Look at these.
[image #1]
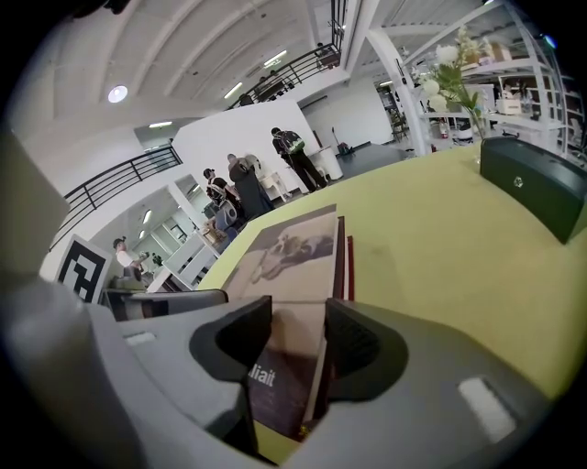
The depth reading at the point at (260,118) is 2.65 meters.
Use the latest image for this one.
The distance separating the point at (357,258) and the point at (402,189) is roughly 0.24 meters.
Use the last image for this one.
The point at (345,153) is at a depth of 4.74 meters.
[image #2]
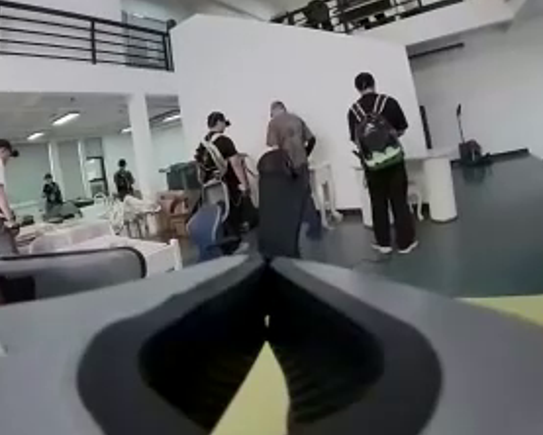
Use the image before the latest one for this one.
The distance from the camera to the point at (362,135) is 4.44 meters.
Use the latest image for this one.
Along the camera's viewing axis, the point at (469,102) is 4.68 meters out.
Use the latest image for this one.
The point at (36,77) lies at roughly 2.98 meters from the camera.
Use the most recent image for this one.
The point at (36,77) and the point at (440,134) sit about 6.84 meters from each other.
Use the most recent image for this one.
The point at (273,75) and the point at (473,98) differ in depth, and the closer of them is the point at (273,75).
